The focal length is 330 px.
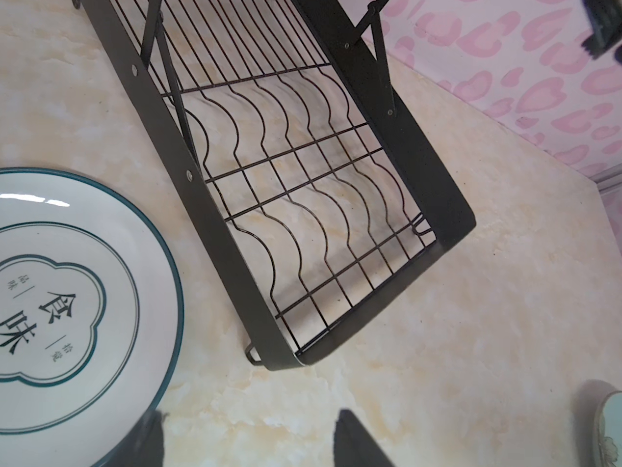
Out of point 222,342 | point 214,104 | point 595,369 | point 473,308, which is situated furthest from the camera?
point 595,369

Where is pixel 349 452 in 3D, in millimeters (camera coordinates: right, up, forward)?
(9, -50, 82)

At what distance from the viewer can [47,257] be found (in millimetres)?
207

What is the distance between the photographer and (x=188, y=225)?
0.284 m

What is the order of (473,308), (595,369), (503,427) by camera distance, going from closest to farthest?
1. (503,427)
2. (473,308)
3. (595,369)

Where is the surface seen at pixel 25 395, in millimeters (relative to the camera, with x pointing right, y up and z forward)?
(-181, -96, 175)

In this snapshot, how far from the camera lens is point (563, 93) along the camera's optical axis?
2.299ft

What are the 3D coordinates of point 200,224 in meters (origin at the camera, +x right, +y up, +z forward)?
(-0.091, 0.007, 0.254)

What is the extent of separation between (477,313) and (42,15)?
1.881 ft

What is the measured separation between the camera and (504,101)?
2.346 feet

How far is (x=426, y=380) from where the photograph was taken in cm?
37.5

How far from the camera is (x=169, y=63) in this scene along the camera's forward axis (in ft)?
0.727

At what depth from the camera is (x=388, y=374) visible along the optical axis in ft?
1.147

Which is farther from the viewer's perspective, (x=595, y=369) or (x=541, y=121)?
(x=541, y=121)

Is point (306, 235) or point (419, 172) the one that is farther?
point (419, 172)

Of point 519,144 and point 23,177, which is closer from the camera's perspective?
point 23,177

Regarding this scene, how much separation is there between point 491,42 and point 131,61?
0.594 meters

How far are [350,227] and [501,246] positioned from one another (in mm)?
284

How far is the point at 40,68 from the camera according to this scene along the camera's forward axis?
255 mm

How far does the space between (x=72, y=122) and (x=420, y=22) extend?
55.2 cm

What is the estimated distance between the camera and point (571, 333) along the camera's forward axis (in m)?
0.566

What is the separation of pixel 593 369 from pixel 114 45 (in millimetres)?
723

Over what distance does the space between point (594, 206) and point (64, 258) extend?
94.5cm
